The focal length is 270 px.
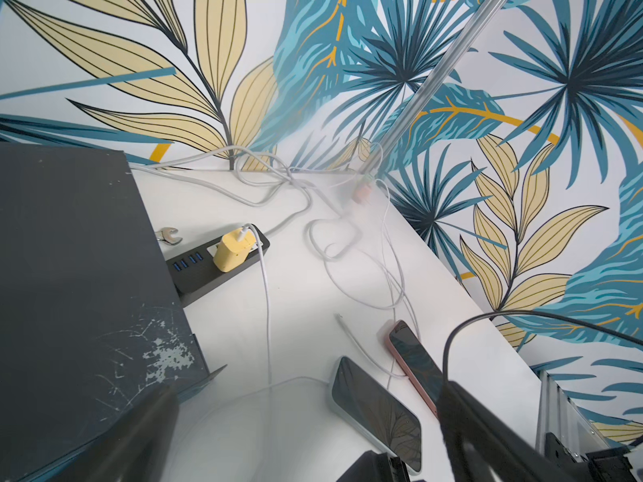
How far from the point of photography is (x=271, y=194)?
21.81 inches

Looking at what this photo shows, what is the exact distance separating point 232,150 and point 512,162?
69.0 centimetres

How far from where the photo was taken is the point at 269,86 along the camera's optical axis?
1.563 feet

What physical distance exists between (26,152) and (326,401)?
425 mm

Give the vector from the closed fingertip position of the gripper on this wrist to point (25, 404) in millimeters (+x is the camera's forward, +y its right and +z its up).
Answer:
(77, -197, -55)

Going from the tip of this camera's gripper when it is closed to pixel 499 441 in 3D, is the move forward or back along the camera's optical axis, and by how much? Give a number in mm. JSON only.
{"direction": "back", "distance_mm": 26}

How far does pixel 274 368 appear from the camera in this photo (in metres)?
0.34

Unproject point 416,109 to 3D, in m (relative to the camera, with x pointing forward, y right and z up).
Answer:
(0.819, 0.282, 0.368)

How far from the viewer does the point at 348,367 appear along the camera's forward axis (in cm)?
38.6

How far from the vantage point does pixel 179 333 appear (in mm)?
253

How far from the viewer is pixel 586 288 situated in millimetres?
674

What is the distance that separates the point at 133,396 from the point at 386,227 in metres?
0.66

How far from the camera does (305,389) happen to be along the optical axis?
1.125 ft

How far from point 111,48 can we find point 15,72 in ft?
0.31

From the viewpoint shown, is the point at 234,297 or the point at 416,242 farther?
the point at 416,242

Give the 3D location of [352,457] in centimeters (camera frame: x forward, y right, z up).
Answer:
(32.4, 3.6, -24.2)

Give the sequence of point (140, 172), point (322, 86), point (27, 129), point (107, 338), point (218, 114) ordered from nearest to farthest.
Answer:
1. point (107, 338)
2. point (27, 129)
3. point (140, 172)
4. point (218, 114)
5. point (322, 86)

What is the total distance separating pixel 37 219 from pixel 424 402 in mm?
541

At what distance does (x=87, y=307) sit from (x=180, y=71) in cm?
31.0

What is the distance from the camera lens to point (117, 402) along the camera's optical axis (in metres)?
0.20

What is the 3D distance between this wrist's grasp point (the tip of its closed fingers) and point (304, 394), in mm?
275

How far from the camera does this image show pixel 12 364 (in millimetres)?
179

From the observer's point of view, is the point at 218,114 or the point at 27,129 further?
the point at 218,114

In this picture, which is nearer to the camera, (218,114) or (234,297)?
(234,297)

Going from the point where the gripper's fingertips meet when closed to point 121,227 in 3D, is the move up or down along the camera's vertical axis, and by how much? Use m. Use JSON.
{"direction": "up", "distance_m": 0.064}

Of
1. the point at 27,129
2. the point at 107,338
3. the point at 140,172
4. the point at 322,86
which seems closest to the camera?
the point at 107,338

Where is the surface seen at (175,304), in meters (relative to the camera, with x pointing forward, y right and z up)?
(0.266, -0.149, -0.060)
